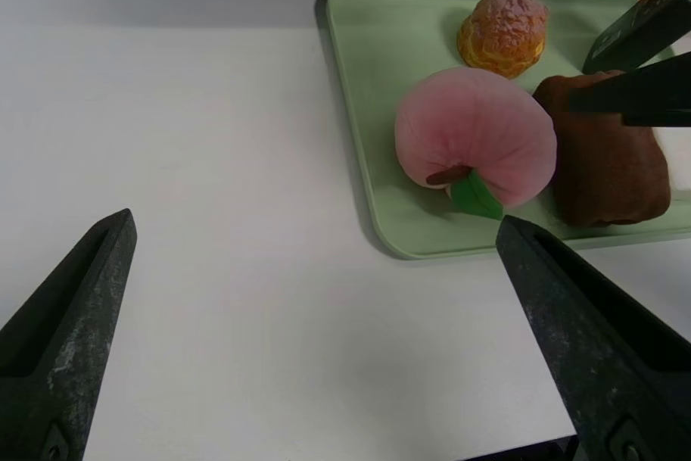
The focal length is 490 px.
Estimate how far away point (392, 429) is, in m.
0.33
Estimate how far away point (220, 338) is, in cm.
32.8
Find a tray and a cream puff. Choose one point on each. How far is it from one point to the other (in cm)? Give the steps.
Tray: pixel (392, 216), depth ≈ 38.3 cm
Cream puff: pixel (502, 33), depth ≈ 41.4 cm
Difference across the image ≈ 18.9 cm
Depth difference = 41.4 − 38.3 = 3.1 cm
Straight-line distance = √(difference across the image² + depth difference²) = √(18.9² + 3.1²) = 19.2 cm
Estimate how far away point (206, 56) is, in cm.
39.9
